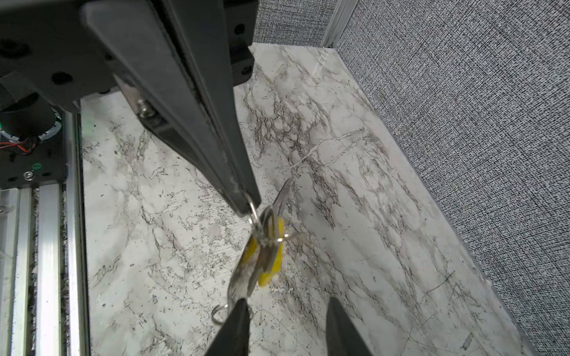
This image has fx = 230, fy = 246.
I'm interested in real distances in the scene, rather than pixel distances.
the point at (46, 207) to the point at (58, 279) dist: 10.2 cm.
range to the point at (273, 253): 10.3 cm.
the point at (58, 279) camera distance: 30.2 cm.
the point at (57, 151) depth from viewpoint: 36.5 cm.
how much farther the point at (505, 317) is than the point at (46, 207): 15.1 cm.
